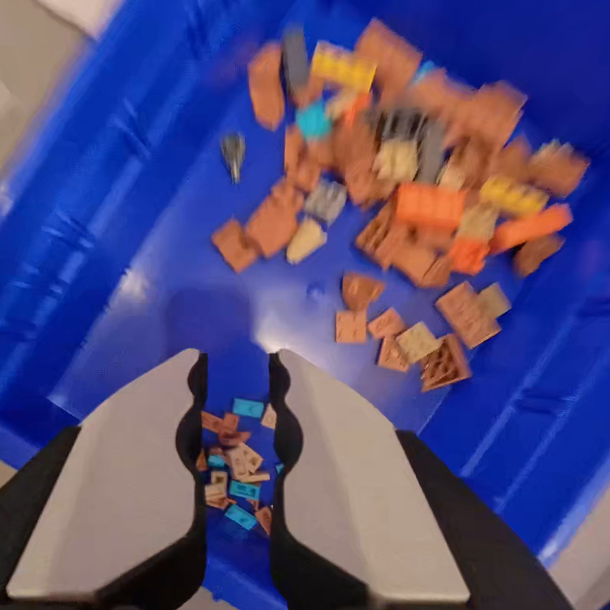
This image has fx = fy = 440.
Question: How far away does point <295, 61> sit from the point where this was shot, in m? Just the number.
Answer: 0.248

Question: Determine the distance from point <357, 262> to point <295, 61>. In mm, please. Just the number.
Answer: 104

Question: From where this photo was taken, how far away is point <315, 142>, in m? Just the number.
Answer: 0.245

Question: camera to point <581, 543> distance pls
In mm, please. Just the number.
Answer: 253

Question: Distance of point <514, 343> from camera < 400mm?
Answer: Yes

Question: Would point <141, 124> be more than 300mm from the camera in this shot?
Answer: No

